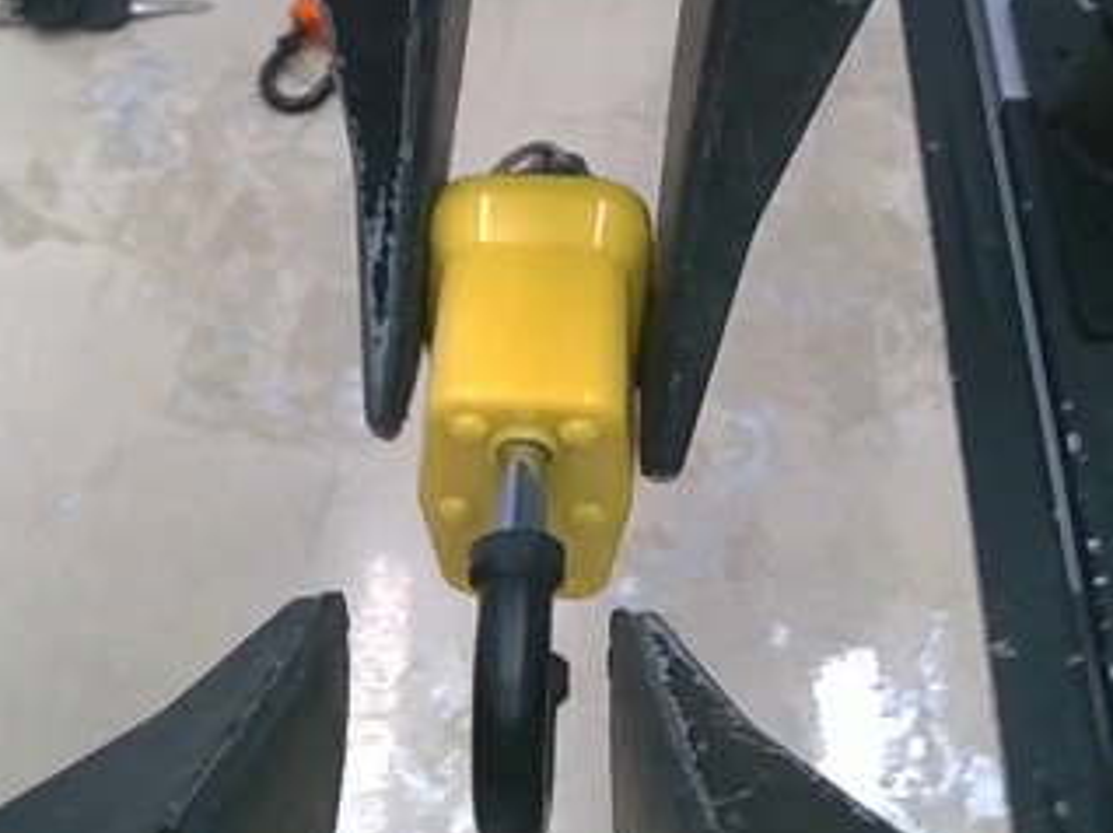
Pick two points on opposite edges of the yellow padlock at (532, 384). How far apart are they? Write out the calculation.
Physical span ≈ 2.3 cm
Edge pixels: (432, 380), (631, 388)
Apparent span = √((631 − 432)² + (388 − 380)²) = 199 px
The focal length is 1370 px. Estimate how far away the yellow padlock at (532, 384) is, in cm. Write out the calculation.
Depth = focal length × physical span / apparent span = 1370 × 2.3 / 199 = 15.8 cm
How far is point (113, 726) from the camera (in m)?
0.445
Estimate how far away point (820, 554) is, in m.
0.485
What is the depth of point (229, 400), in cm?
51.2
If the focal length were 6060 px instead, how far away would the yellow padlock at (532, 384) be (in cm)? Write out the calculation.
Depth = focal length × physical span / apparent span = 6060 × 2.3 / 199 = 70.0 cm
